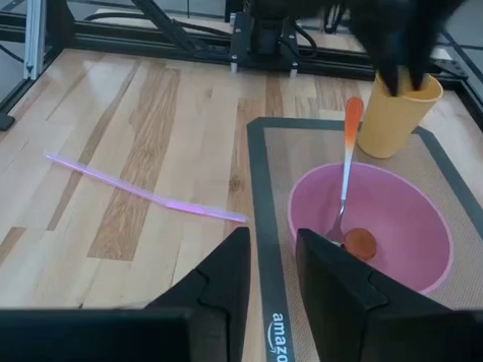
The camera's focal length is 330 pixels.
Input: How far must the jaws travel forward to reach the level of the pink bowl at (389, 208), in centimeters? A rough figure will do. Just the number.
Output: 22
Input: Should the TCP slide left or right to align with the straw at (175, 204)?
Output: left
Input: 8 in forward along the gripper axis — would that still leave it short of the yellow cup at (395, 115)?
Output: yes
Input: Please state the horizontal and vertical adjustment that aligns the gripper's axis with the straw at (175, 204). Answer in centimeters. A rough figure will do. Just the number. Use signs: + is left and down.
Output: [9, 10]
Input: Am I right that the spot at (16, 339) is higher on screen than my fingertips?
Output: no
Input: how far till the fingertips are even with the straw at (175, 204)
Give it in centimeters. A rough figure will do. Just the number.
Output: 25
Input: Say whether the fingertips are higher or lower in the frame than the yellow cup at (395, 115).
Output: lower
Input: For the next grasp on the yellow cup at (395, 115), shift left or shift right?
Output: right
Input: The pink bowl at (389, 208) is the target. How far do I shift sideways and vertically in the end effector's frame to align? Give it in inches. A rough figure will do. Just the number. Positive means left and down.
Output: [-6, 4]
